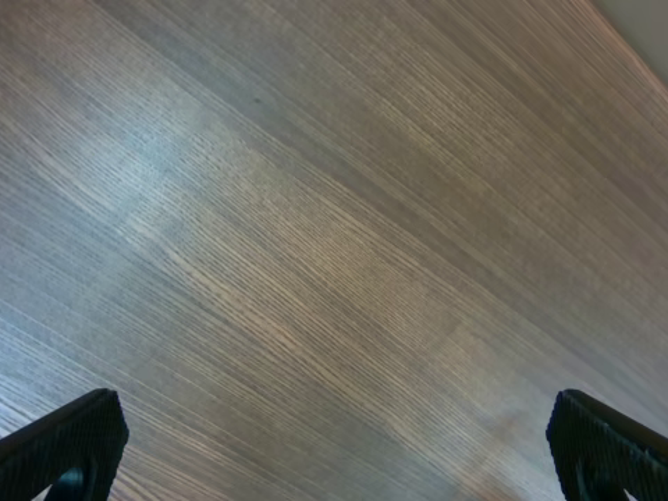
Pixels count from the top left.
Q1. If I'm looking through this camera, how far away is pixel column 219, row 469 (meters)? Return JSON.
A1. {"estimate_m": 0.306}

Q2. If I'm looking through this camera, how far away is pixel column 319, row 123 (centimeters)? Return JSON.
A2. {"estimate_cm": 32.3}

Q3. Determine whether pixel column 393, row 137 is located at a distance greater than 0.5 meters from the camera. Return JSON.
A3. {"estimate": false}

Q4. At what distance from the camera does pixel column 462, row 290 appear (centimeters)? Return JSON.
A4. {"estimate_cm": 34.7}

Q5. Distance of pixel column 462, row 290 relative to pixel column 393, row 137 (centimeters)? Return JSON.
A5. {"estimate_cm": 12.8}

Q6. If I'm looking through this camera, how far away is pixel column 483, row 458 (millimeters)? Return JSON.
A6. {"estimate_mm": 350}

